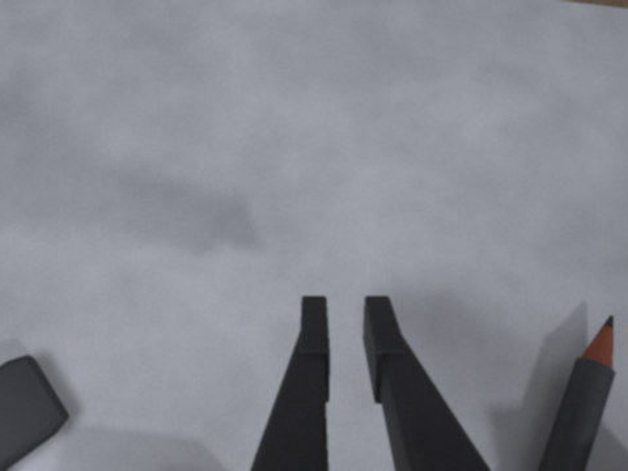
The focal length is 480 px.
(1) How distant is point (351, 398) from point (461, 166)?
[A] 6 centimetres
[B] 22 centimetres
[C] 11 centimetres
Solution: [C] 11 centimetres
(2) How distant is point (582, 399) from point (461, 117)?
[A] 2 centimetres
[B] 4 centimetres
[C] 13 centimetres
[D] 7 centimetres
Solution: [C] 13 centimetres
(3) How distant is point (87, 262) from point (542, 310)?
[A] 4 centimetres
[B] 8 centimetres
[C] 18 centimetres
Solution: [C] 18 centimetres
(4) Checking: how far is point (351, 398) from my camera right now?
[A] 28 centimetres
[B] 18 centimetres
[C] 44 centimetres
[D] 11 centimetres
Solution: [B] 18 centimetres
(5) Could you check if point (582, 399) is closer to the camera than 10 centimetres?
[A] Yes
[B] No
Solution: [B] No
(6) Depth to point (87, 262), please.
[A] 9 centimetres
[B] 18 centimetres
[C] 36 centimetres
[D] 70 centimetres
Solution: [B] 18 centimetres
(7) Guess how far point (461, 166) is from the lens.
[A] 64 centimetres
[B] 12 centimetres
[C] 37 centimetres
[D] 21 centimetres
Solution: [D] 21 centimetres
